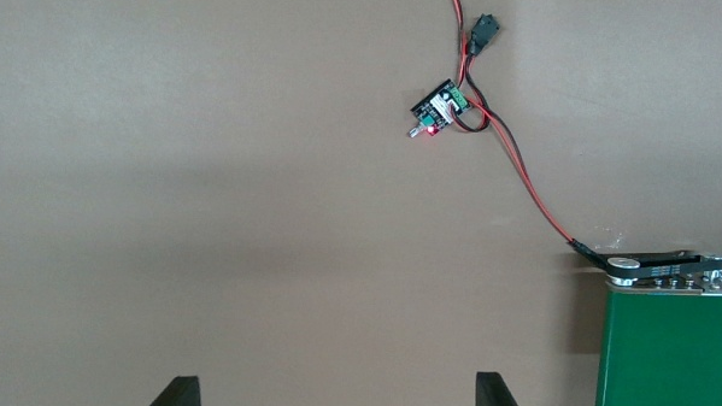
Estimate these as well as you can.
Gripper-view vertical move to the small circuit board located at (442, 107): Up.
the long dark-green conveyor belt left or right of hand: Right.
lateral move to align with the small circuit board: Right 82 mm.
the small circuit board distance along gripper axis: 313 mm.
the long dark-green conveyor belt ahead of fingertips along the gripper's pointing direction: 275 mm.
